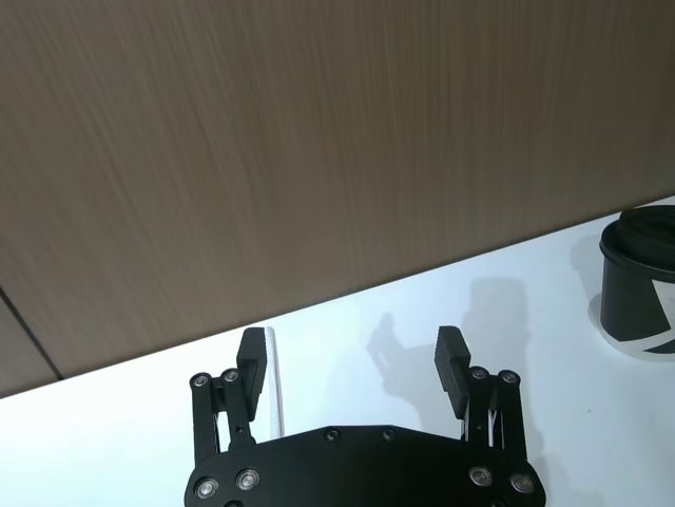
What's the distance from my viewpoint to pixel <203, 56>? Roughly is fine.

33 centimeters

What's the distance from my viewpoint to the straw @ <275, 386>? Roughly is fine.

38 centimeters

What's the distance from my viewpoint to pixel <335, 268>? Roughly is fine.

46 centimeters

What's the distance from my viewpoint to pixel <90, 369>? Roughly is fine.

43 centimeters

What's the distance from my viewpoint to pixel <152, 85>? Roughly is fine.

33 centimeters

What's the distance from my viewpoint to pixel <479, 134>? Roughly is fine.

44 centimeters

